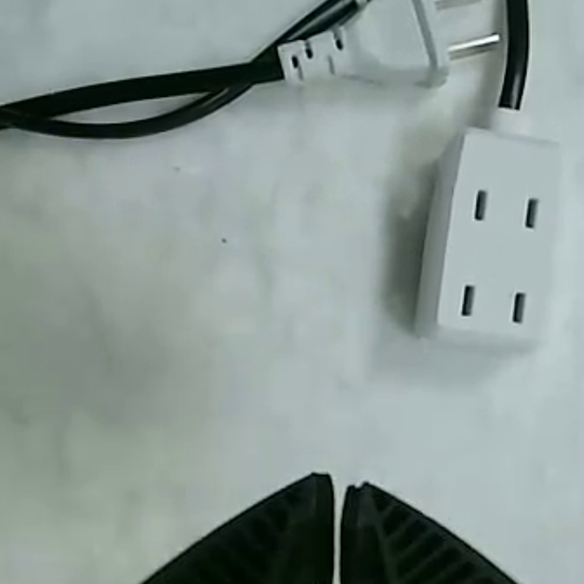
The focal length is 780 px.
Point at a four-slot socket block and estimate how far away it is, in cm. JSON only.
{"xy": [485, 235], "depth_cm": 17.8}
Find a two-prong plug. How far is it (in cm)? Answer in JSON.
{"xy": [357, 49], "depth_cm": 18.5}
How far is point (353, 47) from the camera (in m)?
0.185
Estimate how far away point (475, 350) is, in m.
0.199
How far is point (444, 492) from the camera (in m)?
0.199
